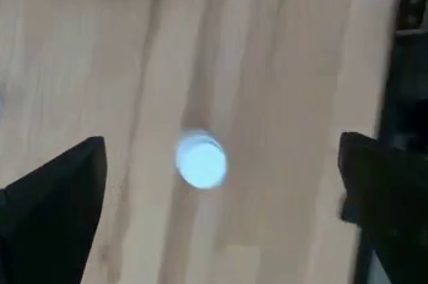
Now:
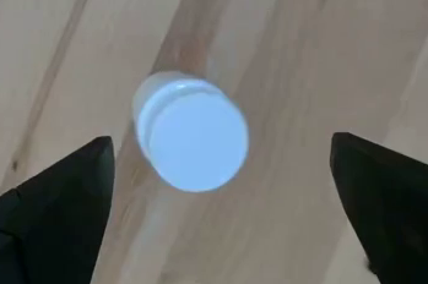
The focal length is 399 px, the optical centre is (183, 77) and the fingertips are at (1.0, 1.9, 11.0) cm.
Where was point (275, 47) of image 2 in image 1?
[246, 99]
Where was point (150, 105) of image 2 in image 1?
[180, 148]
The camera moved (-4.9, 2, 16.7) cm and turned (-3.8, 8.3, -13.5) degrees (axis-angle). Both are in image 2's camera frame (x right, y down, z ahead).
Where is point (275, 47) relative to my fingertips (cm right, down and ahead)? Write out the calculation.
Match in image 1: (246, 99)
Lens distortion: small
Without the rotation = (246, 99) rotated by (3.8, -8.3, 13.5) degrees = (184, 80)
Shift in x = 184 - 275 = -91 px
Pixels from centre = 184 - 183 = 1 px
Depth = (focal length × move right - pixels from centre × move ahead) / shift = (399 × (-4.9) - 1 × 16.7) / (-91) = (-1955.1 - 16.7) / (-91) = -1971.8 / (-91) = 21.7 cm
Right of the camera = (x - centre x) × depth / focal length = (275 - 183) × 21.7 / 399 = 5.0 cm
Down from the camera = (y - centre y) × depth / focal length = (47 - 77) × 21.7 / 399 = -1.6 cm
Offset = (right, down, depth) - fingertips = (5.0, -1.6, 21.7) - (1.0, 1.9, 11.0) = (4.0, -3.5, 10.7) cm
If I closed now, would that point be between the fingertips? no
